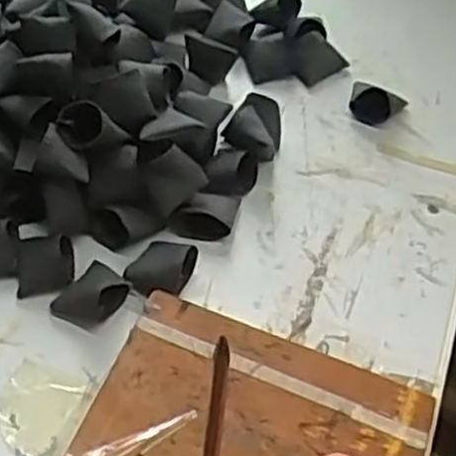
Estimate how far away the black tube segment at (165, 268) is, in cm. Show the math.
Endpoints: (125, 269), (194, 269)
Actual size ~ 4.4 cm
Size in pixels = 194 - 125 = 69 px
Focal length ~ 790 px
Distance from the camera = focal length * actual size / size in pixels = 790 * 4.4 / 69 = 50.4 cm
